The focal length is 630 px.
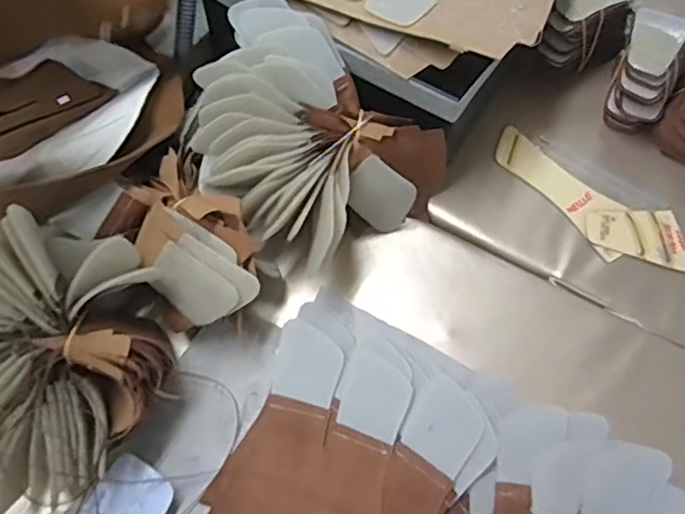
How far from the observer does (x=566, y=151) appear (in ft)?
1.84

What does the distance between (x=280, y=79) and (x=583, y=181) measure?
0.940 feet

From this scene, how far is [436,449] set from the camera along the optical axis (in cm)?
44.3

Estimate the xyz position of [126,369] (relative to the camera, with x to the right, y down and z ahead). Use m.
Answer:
(-0.133, 0.068, 0.411)

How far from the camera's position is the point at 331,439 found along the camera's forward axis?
0.45 meters

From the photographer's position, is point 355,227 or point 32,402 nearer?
point 32,402

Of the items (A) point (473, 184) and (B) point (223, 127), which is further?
(A) point (473, 184)

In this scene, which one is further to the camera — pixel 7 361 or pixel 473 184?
pixel 473 184

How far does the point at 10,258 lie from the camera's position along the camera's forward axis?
409 mm

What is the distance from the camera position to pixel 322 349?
1.563 ft

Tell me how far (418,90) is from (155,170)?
0.659 feet

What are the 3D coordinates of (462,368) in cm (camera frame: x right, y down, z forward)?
(8.9, 8.1, 47.0)

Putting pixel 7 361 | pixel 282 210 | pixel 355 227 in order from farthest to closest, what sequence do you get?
pixel 355 227, pixel 282 210, pixel 7 361

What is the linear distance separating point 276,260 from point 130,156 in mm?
138

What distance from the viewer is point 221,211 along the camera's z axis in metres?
0.44

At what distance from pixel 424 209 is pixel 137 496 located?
0.992 ft

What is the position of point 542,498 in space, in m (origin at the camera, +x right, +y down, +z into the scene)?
(0.132, 0.159, 0.422)

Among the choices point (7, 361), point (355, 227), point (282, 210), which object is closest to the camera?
point (7, 361)

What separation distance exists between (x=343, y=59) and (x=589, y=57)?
24.6 centimetres

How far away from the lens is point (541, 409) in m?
0.45

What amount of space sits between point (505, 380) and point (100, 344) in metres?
0.28

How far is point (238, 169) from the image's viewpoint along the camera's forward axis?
1.484 feet

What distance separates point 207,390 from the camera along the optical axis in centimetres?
46.9
